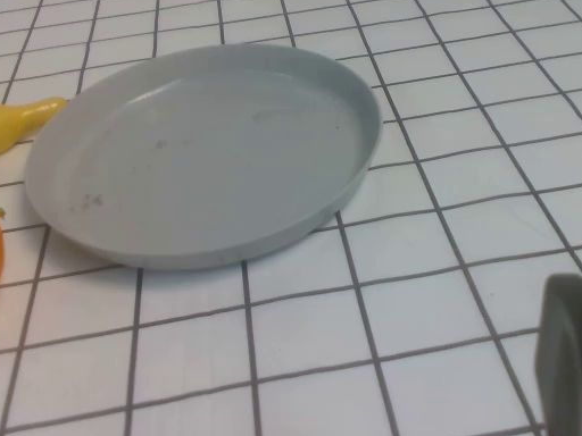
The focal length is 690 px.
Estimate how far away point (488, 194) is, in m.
0.36
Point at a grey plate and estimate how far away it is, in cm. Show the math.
Pixel: (199, 145)
Edges: (27, 193), (381, 123)
Size in the image = √((381 − 27)² + (193 − 123)²) = 361 px
Physical size ≈ 19.3 cm
Distance from the camera = focal length × physical size ÷ size in the image = 690 × 19.3 ÷ 361 = 36.9 cm
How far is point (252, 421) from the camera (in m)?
0.27
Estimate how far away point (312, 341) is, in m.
0.30
